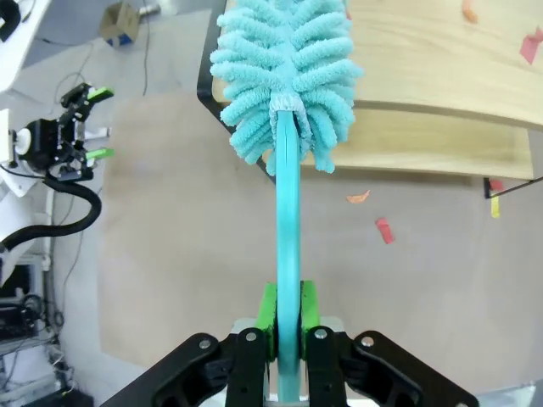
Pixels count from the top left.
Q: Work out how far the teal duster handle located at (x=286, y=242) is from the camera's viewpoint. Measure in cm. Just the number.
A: 12
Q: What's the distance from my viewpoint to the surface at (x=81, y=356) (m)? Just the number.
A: 1.55
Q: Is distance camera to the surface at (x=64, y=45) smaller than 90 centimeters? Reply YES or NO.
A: NO
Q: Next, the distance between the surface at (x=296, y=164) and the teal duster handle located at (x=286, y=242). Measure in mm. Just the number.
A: 31
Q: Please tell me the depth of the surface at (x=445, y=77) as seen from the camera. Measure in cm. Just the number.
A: 19
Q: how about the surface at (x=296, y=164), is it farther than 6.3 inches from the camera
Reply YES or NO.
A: NO
